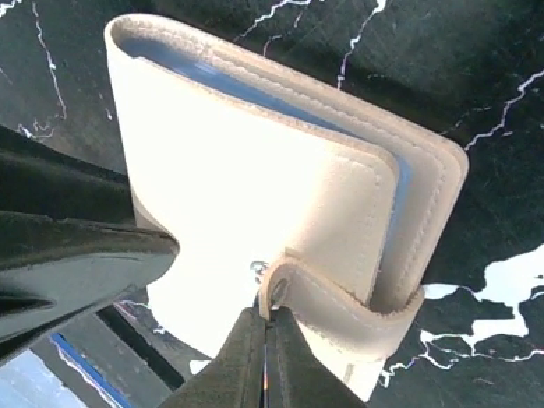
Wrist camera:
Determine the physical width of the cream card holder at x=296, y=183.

0.077m

